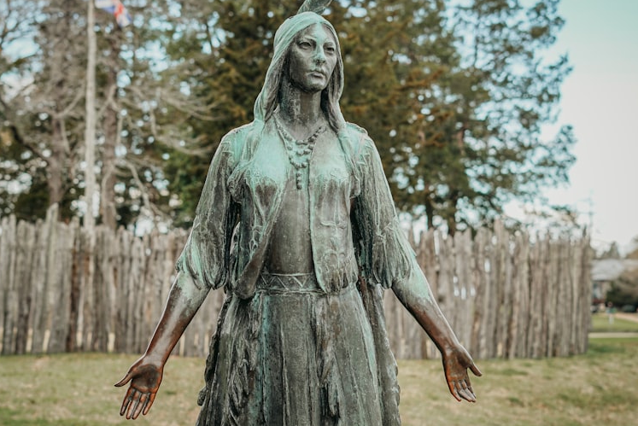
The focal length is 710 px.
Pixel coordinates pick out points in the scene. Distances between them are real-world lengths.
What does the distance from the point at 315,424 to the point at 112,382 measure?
27.2 feet

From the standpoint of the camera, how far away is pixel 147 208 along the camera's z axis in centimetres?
2405

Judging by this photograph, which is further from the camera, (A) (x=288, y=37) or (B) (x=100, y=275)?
(B) (x=100, y=275)

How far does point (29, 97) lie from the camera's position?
76.7 feet

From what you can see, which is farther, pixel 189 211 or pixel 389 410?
pixel 189 211

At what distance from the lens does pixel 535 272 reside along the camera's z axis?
43.9 feet

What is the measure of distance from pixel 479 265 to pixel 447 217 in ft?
41.9

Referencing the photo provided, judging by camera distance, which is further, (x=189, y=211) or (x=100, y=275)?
(x=189, y=211)

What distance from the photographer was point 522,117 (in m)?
27.7

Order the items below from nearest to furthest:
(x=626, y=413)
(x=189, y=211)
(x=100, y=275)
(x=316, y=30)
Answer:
(x=316, y=30)
(x=626, y=413)
(x=100, y=275)
(x=189, y=211)

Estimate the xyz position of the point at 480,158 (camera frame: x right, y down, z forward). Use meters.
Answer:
(6.11, -2.07, 26.73)

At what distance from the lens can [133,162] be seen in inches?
1032

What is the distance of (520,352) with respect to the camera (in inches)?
527

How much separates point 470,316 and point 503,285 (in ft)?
2.93

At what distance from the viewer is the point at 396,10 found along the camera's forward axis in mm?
18537

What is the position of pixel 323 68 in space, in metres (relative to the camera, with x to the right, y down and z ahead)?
(0.02, -0.60, 2.92)

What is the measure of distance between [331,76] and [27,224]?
10.7m

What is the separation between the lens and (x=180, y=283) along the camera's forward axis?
288 centimetres

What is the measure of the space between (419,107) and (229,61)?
6.06 meters

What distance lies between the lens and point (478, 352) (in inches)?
516

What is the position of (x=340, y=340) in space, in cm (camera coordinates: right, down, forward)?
(8, 50, 283)

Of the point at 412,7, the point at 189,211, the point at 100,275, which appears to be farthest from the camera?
the point at 412,7

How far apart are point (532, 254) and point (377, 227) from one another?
11008mm
